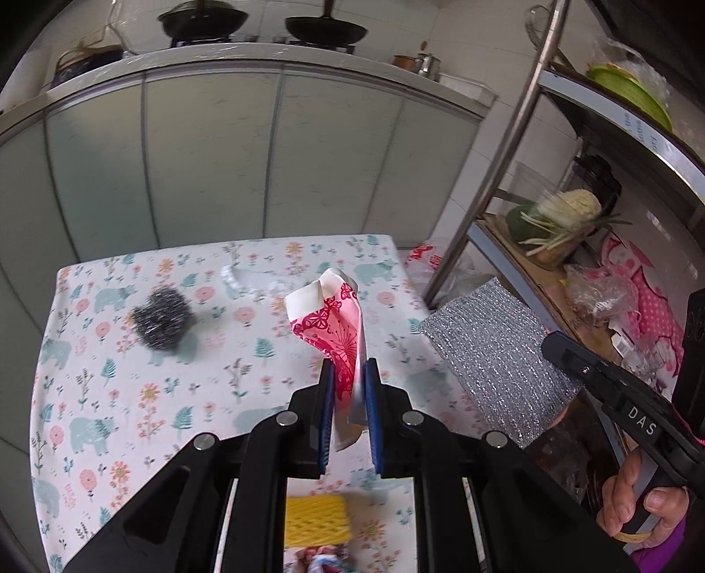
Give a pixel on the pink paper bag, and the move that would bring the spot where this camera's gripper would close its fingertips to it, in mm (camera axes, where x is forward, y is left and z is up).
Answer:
[330, 326], offset (-5, 9, 22)

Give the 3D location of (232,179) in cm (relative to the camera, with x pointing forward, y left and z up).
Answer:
(72.9, 36.7, 37.1)

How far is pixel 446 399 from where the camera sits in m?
0.264

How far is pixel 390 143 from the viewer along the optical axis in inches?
32.30

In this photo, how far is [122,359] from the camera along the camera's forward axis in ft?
0.647

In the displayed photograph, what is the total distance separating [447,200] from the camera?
1119 millimetres

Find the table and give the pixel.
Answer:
[88,353]

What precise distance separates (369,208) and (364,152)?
0.244m

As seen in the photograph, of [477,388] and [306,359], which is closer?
[477,388]

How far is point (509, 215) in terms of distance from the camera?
0.471 metres

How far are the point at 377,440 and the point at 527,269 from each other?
502mm

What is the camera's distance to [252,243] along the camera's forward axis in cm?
33.7

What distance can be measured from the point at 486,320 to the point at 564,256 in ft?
1.482

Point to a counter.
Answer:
(246, 55)

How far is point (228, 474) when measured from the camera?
0.198 ft

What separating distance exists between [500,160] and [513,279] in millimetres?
248

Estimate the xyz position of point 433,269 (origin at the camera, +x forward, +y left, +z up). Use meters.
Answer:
(0.931, -0.292, 0.104)

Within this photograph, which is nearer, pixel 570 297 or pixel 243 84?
pixel 570 297

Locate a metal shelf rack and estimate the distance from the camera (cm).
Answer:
[507, 146], 41.7 cm

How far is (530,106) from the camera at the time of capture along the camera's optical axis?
13.30 inches

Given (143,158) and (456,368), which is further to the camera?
(143,158)
